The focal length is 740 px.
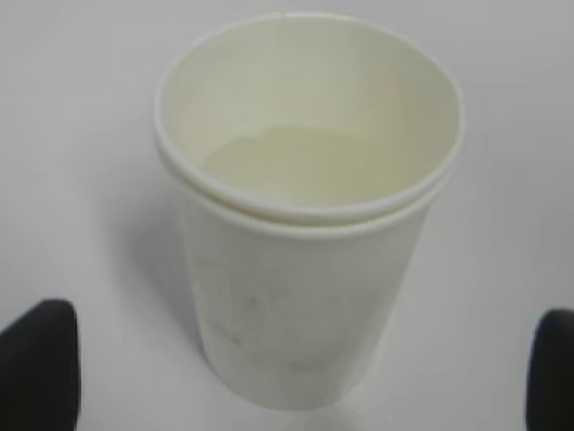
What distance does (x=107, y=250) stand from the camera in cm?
24.0

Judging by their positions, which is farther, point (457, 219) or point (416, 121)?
point (457, 219)

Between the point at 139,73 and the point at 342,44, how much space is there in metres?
0.14

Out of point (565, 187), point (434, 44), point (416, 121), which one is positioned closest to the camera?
point (416, 121)

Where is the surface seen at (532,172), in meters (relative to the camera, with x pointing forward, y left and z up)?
(0.281, -0.093, 0.016)

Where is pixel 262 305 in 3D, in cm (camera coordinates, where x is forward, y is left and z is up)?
(16.8, 0.5, -2.0)

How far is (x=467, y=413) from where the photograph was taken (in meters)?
0.21

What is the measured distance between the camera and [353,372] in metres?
0.20

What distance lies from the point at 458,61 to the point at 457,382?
0.17 meters

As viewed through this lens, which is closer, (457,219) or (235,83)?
(235,83)

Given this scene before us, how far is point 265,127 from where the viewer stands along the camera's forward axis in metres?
0.20

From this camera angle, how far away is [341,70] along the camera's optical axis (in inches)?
7.58

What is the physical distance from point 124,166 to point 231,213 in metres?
0.13

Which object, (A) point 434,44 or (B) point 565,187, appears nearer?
(B) point 565,187

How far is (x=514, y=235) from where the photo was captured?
25.6 centimetres

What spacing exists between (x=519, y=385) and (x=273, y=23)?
121 millimetres

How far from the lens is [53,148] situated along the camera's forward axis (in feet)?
0.90

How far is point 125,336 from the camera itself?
217 mm

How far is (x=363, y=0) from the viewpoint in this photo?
0.37 m

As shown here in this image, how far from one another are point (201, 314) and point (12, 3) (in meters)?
0.22

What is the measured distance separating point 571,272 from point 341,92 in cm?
10.7

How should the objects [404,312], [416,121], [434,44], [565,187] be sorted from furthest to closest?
[434,44]
[565,187]
[404,312]
[416,121]

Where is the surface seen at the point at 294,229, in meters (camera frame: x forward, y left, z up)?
(0.146, -0.001, -0.003)
